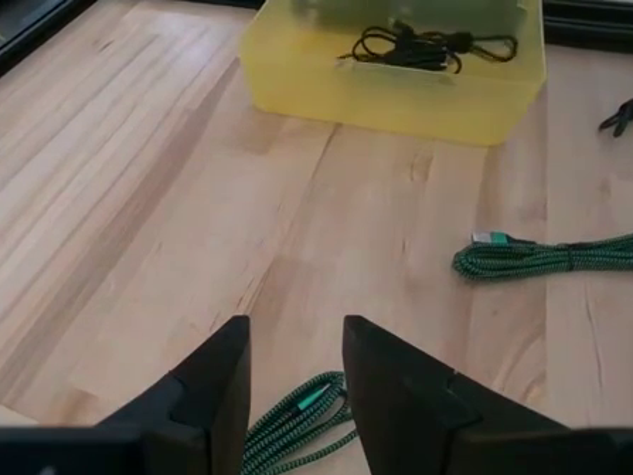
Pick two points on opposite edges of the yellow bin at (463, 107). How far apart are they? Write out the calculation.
True span ≈ 25.4 cm
Edge pixels: (244, 73), (544, 73)
Apparent span = 544 - 244 = 300 px
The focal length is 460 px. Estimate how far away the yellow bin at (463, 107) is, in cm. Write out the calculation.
Depth = focal length · true span / apparent span = 460 · 25.4 / 300 = 38.9 cm
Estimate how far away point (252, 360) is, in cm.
29.2
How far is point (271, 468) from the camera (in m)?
0.249
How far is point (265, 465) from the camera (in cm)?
24.8
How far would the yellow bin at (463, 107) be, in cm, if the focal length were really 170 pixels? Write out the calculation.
Depth = focal length · true span / apparent span = 170 · 25.4 / 300 = 14.4 cm
